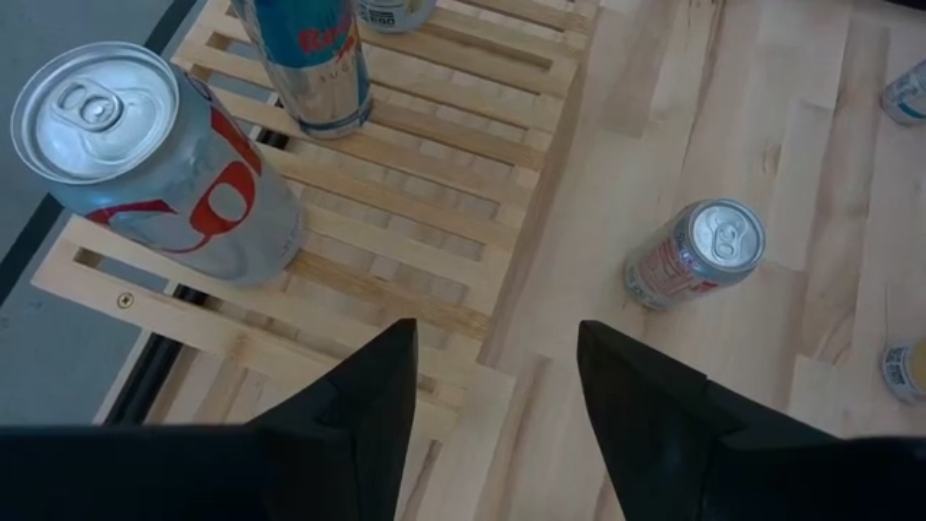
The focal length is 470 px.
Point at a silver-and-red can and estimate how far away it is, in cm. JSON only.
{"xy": [146, 159], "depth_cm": 15.0}
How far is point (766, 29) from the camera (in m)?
0.525
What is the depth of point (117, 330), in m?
1.237
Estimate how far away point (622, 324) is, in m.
0.429
